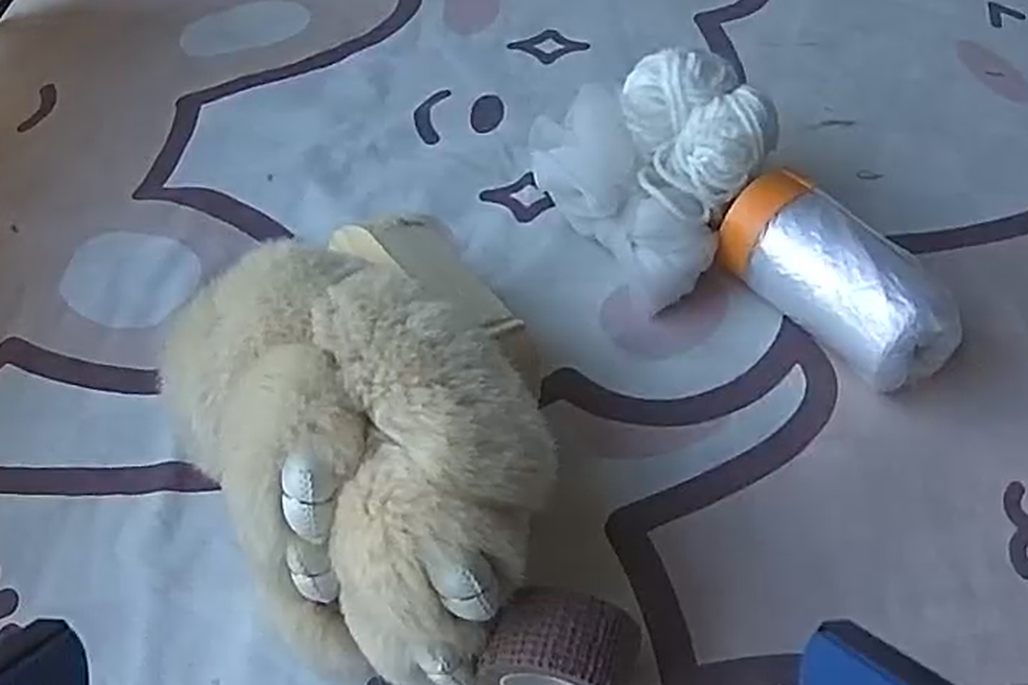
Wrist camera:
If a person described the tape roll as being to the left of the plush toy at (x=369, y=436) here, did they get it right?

no

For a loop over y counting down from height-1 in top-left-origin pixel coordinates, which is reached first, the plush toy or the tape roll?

the tape roll

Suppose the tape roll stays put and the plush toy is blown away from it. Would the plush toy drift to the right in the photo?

no

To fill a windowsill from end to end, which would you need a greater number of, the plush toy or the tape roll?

the tape roll

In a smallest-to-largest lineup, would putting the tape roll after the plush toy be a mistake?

yes

